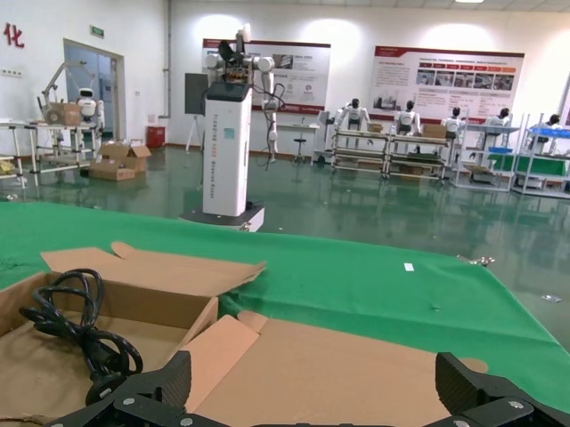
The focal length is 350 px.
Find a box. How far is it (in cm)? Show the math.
Pixel: (432, 131)
Opposite edges: (423, 130), (445, 132)
Size in the image = sqrt((445 - 423)^2 + (132 - 130)^2) = 22 px
Real size: about 37.1 cm
Depth = focal length * real size / size in the image = 350 * 37.1 / 22 = 590.2 cm
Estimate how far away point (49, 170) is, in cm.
448.1
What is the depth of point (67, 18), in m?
5.018
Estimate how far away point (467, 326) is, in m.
0.505
